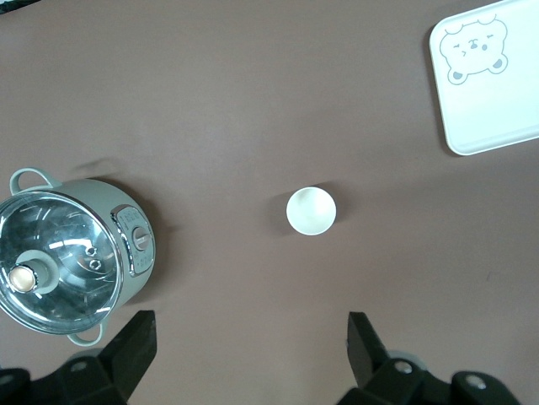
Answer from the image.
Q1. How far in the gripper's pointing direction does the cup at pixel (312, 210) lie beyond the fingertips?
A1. 38.2 centimeters

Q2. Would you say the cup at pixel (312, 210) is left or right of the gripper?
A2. Right

